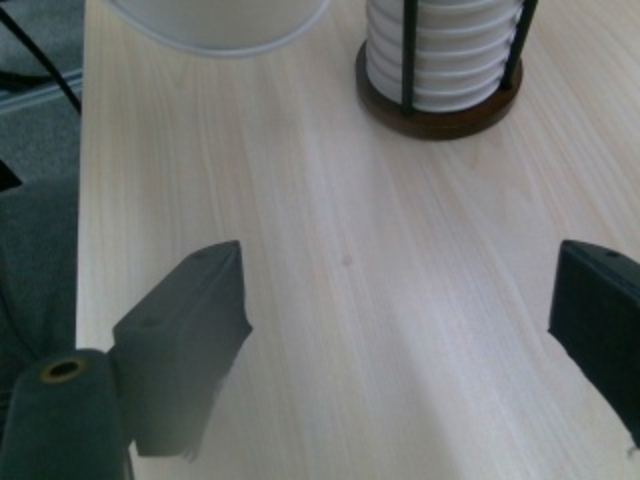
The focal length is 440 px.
[request] Guess how far the spot at pixel [415, 379] is from the lens.
[reply] About 20.5 cm.
[request] Guess how far the dark round holder at [441, 109] is from the lens.
[reply] About 25.1 cm.
[request] Guess how far the spot at pixel [129, 341] is from the lens.
[reply] About 6.8 cm.
[request] Guess how far the spot at pixel [521, 299] is from the lens.
[reply] About 21.3 cm.
[request] Guess how far the spot at pixel [353, 441] is from the lens.
[reply] About 19.7 cm.
[request] Guess how far the spot at pixel [321, 39] is from the lens.
[reply] About 31.9 cm.
